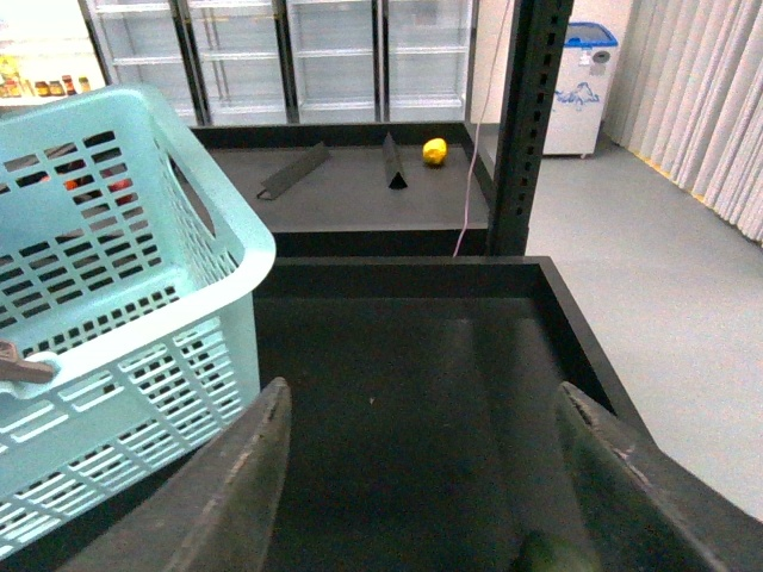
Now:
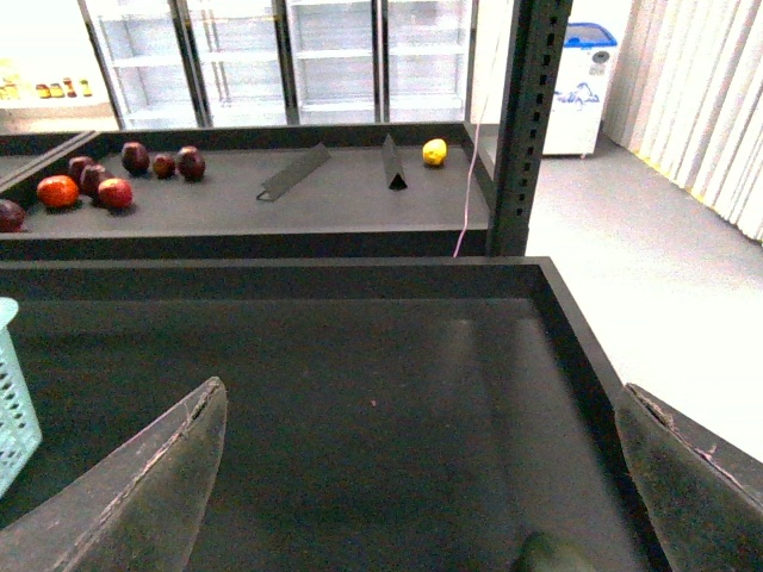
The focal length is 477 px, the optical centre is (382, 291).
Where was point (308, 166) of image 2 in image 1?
[308, 165]
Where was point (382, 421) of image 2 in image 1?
[382, 420]
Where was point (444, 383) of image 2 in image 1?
[444, 382]
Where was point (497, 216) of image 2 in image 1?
[497, 215]
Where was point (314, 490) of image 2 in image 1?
[314, 488]
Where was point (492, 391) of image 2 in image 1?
[492, 390]
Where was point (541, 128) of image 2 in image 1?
[542, 128]
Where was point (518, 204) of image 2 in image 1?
[517, 204]
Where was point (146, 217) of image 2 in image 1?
hidden
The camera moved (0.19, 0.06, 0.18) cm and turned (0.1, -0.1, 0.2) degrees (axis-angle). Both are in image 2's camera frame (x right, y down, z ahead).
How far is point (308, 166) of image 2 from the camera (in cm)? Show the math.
Same point in image 1: (308, 165)
Lens distortion: small
With the camera's turn undone = (308, 165) rotated by (-0.1, 0.1, -0.2) degrees = (308, 166)
Parallax in x = 308 - 308 = 0 px, too small to triangulate
Depth by eye ≈ 135.7 cm
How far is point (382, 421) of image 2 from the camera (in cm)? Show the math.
Same point in image 1: (382, 420)
Lens distortion: small
With the camera's turn undone = (382, 420) rotated by (-0.1, 0.1, -0.2) degrees = (383, 421)
Parallax in x = 383 - 382 = 1 px, too small to triangulate
Depth by eye ≈ 60.6 cm
